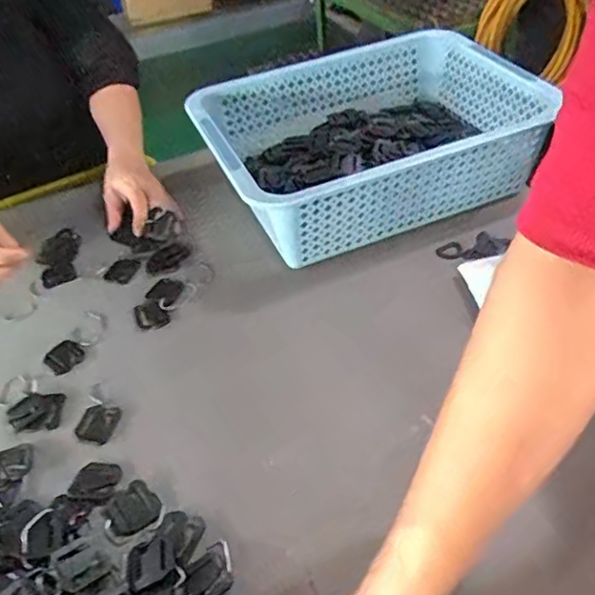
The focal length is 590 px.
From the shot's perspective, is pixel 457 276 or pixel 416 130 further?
pixel 416 130

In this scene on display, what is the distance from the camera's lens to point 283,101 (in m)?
0.84

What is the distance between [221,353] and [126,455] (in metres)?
0.13

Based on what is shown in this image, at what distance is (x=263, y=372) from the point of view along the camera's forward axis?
0.56 meters

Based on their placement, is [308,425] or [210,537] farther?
[308,425]

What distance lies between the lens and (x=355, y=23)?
8.053 ft

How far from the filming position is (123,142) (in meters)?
1.06

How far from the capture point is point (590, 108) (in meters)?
0.27

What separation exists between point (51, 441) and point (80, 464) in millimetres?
42

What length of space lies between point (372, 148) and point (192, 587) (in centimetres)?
57.1

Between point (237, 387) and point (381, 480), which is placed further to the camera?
point (237, 387)

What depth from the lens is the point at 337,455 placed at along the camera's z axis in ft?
1.62

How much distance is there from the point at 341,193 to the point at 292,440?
25.8cm

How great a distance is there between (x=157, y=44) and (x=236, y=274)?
7.645ft

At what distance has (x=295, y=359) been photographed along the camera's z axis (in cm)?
56.5

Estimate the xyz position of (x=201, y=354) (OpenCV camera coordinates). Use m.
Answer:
(-0.096, 0.057, 0.595)

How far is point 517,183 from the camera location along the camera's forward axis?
73.0 centimetres

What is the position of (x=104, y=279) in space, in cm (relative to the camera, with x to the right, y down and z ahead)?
(-22.8, -2.1, 70.4)

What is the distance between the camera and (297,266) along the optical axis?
685 millimetres

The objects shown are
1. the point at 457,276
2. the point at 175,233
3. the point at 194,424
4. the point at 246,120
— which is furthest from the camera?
the point at 246,120

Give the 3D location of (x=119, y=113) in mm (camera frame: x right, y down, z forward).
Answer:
(-300, -310, 1007)

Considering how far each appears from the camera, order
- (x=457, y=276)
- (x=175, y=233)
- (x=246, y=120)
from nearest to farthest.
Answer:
1. (x=457, y=276)
2. (x=175, y=233)
3. (x=246, y=120)

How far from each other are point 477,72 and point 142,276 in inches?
20.96
